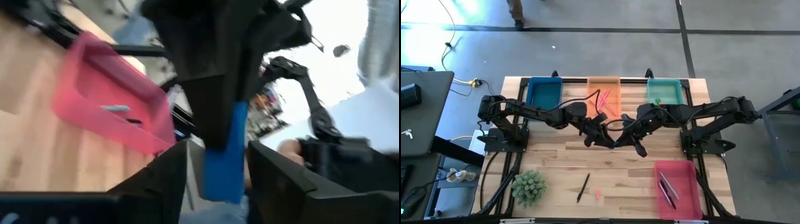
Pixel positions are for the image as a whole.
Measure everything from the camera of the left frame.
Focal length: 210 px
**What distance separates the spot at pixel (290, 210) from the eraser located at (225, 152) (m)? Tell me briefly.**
I get 0.05 m.

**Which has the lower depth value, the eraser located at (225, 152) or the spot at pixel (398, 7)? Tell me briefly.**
The eraser located at (225, 152), by the look of it.

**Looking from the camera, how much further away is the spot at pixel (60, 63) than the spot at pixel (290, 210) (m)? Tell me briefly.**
0.36 m, approximately.

